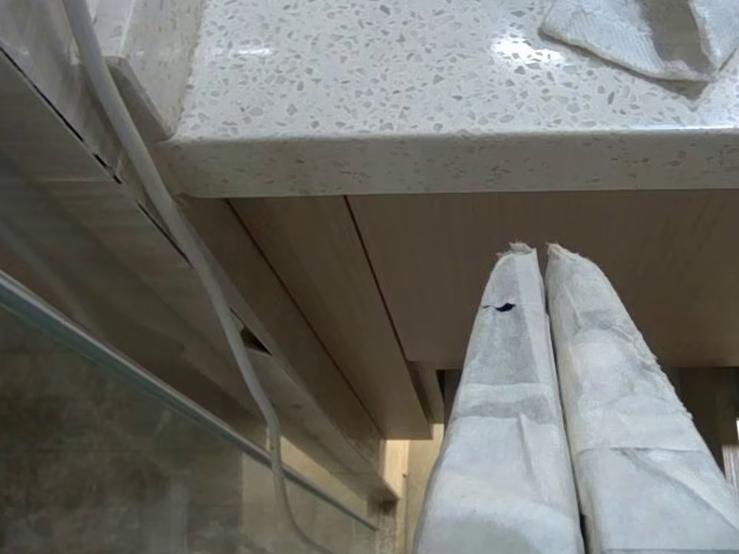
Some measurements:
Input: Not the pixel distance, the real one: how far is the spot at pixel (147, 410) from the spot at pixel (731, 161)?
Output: Approximately 11.2 in.
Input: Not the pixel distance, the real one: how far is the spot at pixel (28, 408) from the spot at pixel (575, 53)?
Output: Approximately 9.6 in.
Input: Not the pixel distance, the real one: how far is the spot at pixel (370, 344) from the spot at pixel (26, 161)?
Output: Approximately 12.5 in.
